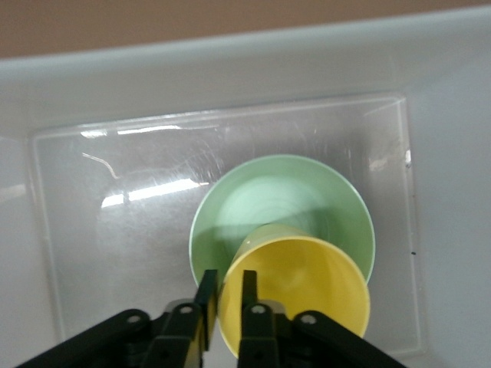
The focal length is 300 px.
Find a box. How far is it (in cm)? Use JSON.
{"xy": [382, 100], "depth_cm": 23.2}
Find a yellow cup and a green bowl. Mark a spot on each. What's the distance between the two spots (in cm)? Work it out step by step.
Yellow cup: at (305, 274), depth: about 22.1 cm
Green bowl: at (297, 192), depth: about 23.3 cm
Difference across the image: about 6.1 cm
Depth difference = 23.3 - 22.1 = 1.2 cm
Distance = sqrt(difference across the image^2 + depth difference^2) = sqrt(6.1^2 + 1.2^2) = 6.2 cm
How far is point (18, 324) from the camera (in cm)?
20.3
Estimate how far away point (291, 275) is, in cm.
22.8
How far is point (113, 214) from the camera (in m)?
0.231
